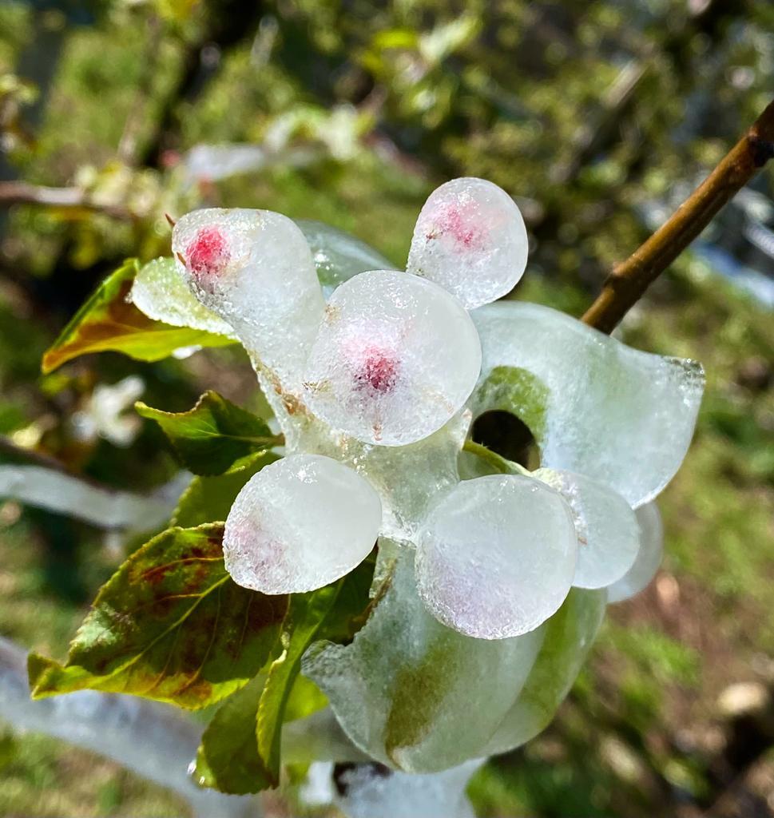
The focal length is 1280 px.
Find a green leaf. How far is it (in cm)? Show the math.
Pixel: (168, 628)
Edge pixels: (31, 677), (283, 597)
Span in the image = √((283 - 31)² + (677 - 597)²) = 264 px
Physical span ≈ 3.3 cm
Distance = focal length × physical span / span in the image = 1280 × 3.3 / 264 = 16.0 cm
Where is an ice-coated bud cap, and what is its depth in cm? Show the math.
Pixel: (391, 359)
Edge pixels: (332, 426), (448, 294)
Span in the image = √((448 - 332)² + (426 - 294)²) = 176 px
Physical span ≈ 1.9 cm
Distance = focal length × physical span / span in the image = 1280 × 1.9 / 176 = 13.8 cm
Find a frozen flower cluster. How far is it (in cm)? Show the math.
Pixel: (418, 469)
Edge pixels: (312, 224), (549, 706)
Span in the image = √((549 - 312)² + (706 - 224)²) = 537 px
Physical span ≈ 6.4 cm
Distance = focal length × physical span / span in the image = 1280 × 6.4 / 537 = 15.3 cm
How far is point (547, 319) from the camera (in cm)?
16.6
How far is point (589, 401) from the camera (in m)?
0.16
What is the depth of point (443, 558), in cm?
13.9
